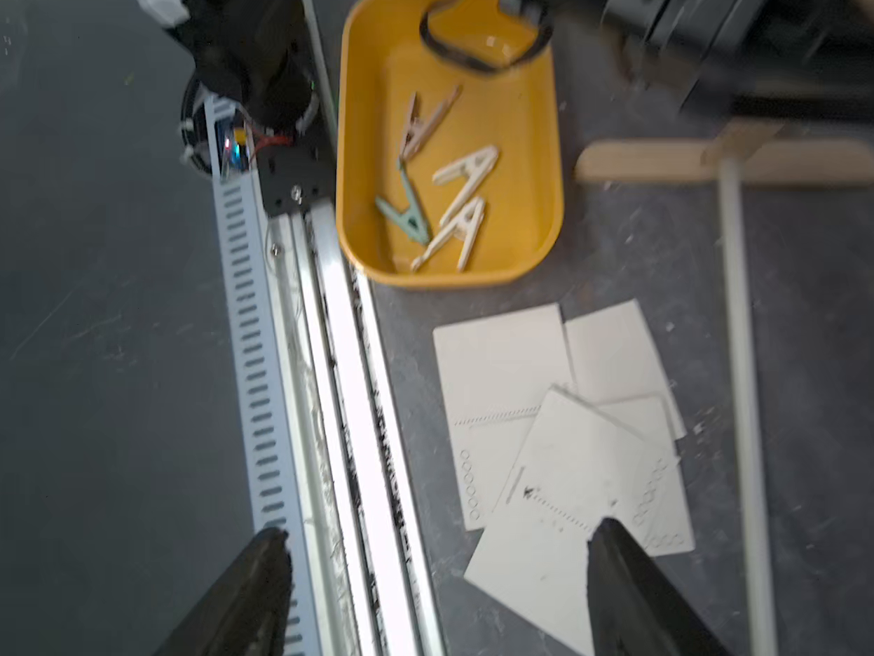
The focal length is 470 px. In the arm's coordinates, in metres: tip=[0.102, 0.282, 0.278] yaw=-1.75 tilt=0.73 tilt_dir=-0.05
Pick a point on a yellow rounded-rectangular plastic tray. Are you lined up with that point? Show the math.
Yellow rounded-rectangular plastic tray: pixel (505, 111)
Going straight down, the gripper lands at: (475, 467)
Offset right in the picture ≈ 0.032 m
Offset up in the picture ≈ 0.281 m
Picture right, in the arm's axes = (cos(yaw), sin(yaw)) = (cos(-1.75), sin(-1.75)) = (-0.178, -0.984)
Picture up, in the arm's axes = (-sin(yaw), cos(yaw)) = (0.984, -0.178)
Move = offset right × picture right + offset up × picture up = 0.032 × (-0.178, -0.984) + 0.281 × (0.984, -0.178) = (0.271, -0.082) m
New position = tip + move = (0.102, 0.282) + (0.271, -0.082) = (0.373, 0.200) m
Length of the move = √(0.271² + (-0.082)²) = 0.283 m
Lined up (within 0.02 m)? 0.283 ≥ 0.02, so no
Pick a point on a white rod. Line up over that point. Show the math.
White rod: pixel (729, 170)
Going straight down, the gripper lands at: (475, 467)
Offset right in the picture ≈ 0.200 m
Offset up in the picture ≈ 0.207 m
Picture right, in the arm's axes = (cos(yaw), sin(yaw)) = (cos(-1.75), sin(-1.75)) = (-0.178, -0.984)
Picture up, in the arm's axes = (-sin(yaw), cos(yaw)) = (0.984, -0.178)
Move = offset right × picture right + offset up × picture up = 0.200 × (-0.178, -0.984) + 0.207 × (0.984, -0.178) = (0.168, -0.234) m
New position = tip + move = (0.102, 0.282) + (0.168, -0.234) = (0.270, 0.048) m
Length of the move = √(0.168² + (-0.234)²) = 0.288 m
Lined up already (within 0.02 m)? 0.288 ≥ 0.02, so no
